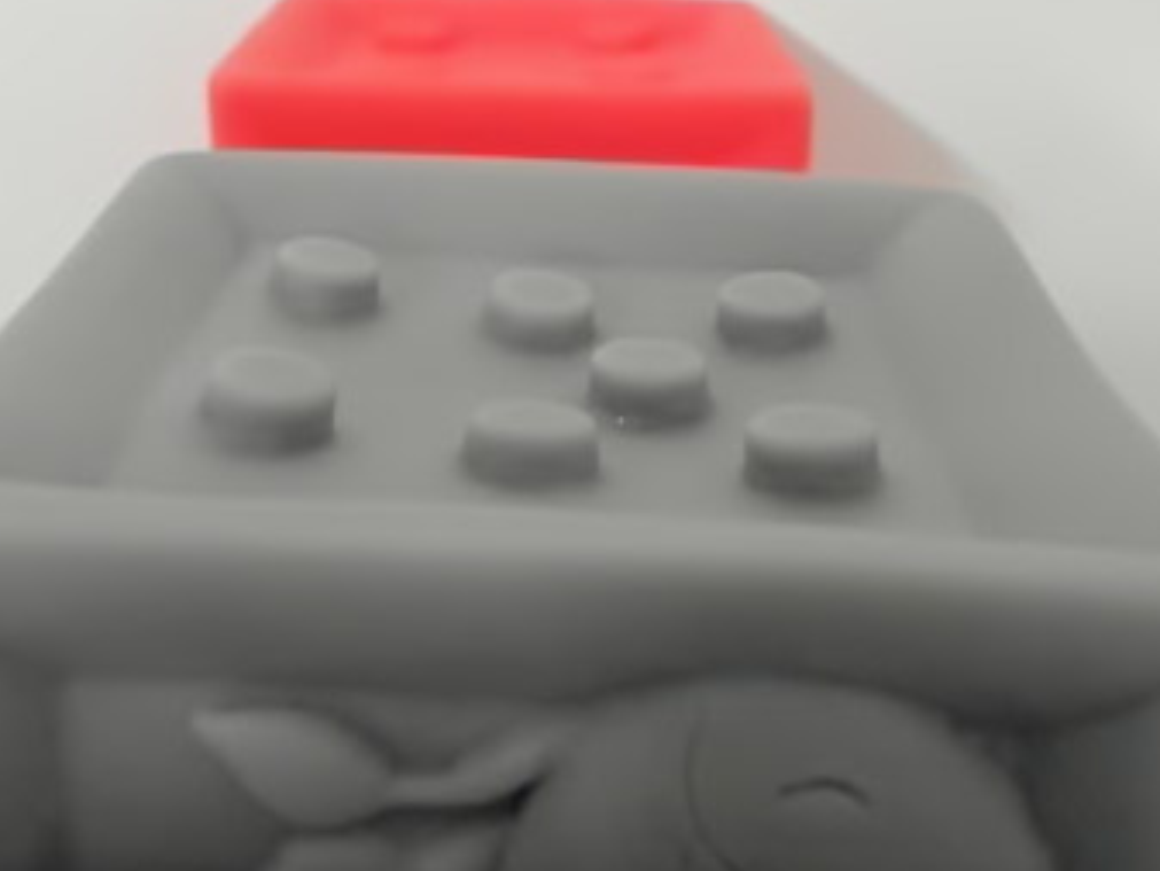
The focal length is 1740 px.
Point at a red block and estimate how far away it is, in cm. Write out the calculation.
Location: (356, 67)
Opposite edges: (222, 62), (807, 86)
Size in pixels = sqrt((807 - 222)**2 + (86 - 62)**2) = 585 px
Physical size ~ 5.2 cm
Distance = focal length * physical size / size in pixels = 1740 * 5.2 / 585 = 15.5 cm
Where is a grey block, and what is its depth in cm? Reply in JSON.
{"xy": [538, 604], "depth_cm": 6.7}
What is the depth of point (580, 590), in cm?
6.7
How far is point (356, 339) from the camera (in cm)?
8.8
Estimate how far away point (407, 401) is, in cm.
8.1
